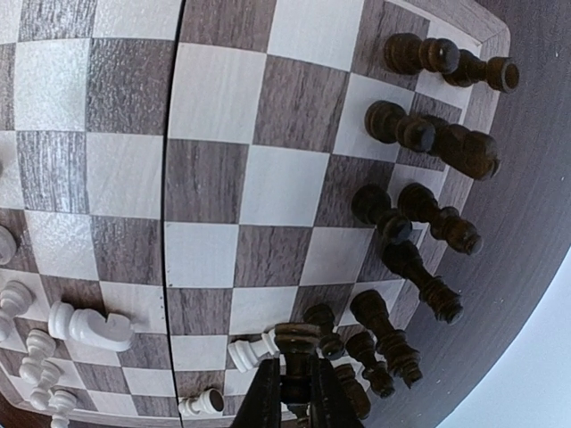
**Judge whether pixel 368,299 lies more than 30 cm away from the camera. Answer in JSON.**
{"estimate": false}

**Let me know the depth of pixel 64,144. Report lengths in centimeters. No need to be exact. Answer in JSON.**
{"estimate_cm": 8}

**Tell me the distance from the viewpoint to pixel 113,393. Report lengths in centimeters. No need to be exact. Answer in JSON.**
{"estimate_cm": 14}

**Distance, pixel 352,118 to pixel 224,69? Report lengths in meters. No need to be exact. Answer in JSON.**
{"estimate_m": 0.05}

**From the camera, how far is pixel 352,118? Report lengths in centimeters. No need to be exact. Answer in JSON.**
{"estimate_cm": 10}

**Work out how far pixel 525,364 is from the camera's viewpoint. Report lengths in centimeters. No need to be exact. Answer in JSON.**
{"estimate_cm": 35}

